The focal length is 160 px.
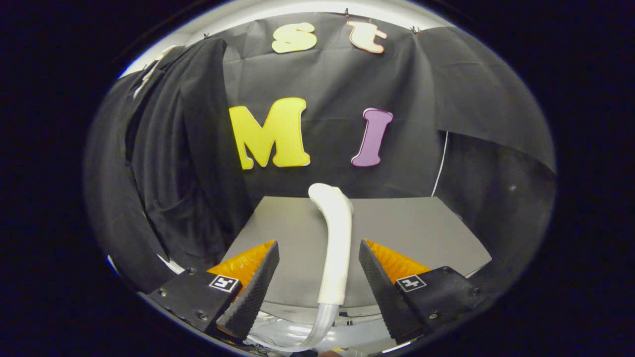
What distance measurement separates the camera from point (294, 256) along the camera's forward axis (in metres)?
0.227

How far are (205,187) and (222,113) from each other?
0.144m

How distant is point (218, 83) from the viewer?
173 mm

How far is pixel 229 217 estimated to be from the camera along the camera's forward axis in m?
0.270

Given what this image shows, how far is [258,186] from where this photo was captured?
0.699 metres

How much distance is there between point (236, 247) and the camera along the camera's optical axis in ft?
0.769

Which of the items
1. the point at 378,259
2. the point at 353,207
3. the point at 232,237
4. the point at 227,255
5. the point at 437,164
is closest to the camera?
the point at 378,259

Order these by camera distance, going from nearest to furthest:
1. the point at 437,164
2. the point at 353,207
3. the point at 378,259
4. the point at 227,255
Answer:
the point at 378,259 < the point at 227,255 < the point at 353,207 < the point at 437,164

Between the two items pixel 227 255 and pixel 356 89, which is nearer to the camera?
pixel 227 255

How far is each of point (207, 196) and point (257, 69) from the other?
0.626m

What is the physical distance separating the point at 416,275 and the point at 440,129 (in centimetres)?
69.7

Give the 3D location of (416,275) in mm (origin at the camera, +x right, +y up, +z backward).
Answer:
(56, -64, -64)

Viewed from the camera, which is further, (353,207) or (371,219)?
(353,207)

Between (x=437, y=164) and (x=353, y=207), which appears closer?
(x=353, y=207)

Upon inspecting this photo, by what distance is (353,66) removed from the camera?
460 mm

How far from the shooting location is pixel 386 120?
23.01 inches

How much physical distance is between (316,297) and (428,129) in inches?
29.67

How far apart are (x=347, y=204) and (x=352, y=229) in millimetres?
63

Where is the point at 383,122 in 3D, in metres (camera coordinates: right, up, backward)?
(0.254, 0.279, -0.589)

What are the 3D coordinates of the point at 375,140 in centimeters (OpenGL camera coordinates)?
(22.7, 19.9, -63.1)

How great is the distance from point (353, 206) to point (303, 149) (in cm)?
36.4

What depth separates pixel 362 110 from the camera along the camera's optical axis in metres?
0.565

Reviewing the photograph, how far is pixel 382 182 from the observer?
28.47 inches
